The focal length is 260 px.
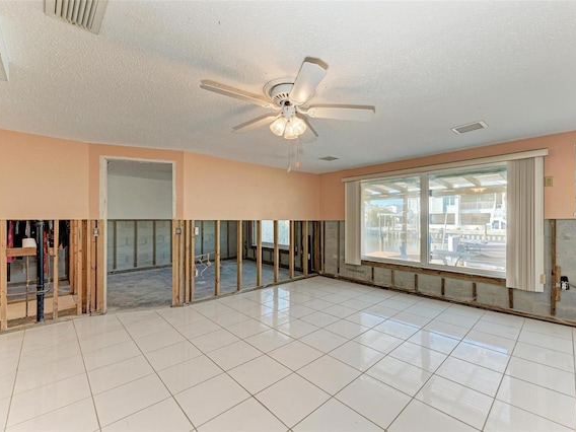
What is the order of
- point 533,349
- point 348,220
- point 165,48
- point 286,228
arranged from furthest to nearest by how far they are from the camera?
point 286,228 → point 348,220 → point 533,349 → point 165,48

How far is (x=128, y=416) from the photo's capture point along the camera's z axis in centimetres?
192

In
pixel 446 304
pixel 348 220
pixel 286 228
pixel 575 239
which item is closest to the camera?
pixel 575 239

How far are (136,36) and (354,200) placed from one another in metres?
4.78

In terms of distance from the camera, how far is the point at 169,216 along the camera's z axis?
7.89 metres

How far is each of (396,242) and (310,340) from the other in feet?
9.86

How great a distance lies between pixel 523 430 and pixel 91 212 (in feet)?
17.3

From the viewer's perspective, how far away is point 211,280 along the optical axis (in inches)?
239

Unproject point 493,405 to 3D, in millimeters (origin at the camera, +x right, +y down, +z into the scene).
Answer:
(1588, 1456, 1902)

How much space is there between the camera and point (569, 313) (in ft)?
10.4

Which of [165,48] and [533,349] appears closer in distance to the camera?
[165,48]

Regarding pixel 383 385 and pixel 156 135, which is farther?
pixel 156 135

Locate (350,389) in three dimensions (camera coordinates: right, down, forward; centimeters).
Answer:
(53, 145, 213)

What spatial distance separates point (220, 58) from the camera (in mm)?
1846

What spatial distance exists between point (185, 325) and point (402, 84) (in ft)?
12.3

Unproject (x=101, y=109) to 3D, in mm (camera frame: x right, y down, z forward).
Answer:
(-1884, -1092, 2755)

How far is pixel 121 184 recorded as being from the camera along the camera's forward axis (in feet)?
23.5

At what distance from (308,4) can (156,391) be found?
2.94m

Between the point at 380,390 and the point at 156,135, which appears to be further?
the point at 156,135

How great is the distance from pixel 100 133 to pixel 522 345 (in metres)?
5.74

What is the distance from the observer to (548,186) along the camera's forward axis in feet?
10.9

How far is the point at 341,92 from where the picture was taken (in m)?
2.28

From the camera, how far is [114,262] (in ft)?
23.0
